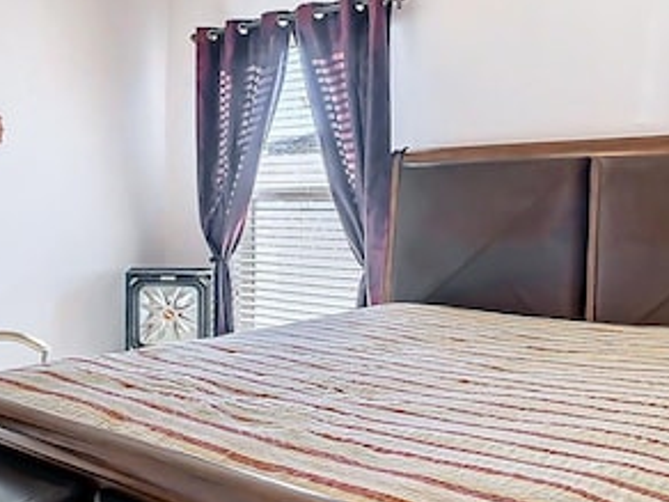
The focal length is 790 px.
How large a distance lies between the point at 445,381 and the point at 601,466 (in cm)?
63

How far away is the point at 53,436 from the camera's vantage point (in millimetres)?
1239

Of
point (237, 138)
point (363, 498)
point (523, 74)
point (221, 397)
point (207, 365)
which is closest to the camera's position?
point (363, 498)

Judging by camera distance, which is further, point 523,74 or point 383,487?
point 523,74

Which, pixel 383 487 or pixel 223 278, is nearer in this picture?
pixel 383 487

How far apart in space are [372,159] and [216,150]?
0.95m

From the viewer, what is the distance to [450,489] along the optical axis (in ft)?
3.69

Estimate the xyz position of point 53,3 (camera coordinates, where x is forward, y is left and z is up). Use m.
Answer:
(3.80, 1.43, 1.27)

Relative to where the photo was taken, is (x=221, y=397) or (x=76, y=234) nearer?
(x=221, y=397)

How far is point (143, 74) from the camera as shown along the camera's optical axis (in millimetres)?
4335

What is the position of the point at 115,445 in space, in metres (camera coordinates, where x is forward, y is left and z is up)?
(1.16, 0.33, -0.29)

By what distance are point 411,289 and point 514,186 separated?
0.59 metres

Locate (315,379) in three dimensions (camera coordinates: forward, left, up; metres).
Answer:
(1.83, 0.05, -0.29)

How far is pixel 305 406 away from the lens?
1573mm

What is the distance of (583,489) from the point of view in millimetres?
1156

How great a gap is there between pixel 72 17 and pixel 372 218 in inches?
74.1

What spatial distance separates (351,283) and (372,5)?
4.20 feet

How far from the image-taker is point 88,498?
4.10 ft

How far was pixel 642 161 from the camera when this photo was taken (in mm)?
2991

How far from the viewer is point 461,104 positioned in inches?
137

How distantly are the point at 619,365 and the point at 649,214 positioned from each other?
0.99 m

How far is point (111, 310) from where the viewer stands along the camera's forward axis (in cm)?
425

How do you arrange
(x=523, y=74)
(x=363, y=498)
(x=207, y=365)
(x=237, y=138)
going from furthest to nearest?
1. (x=237, y=138)
2. (x=523, y=74)
3. (x=207, y=365)
4. (x=363, y=498)
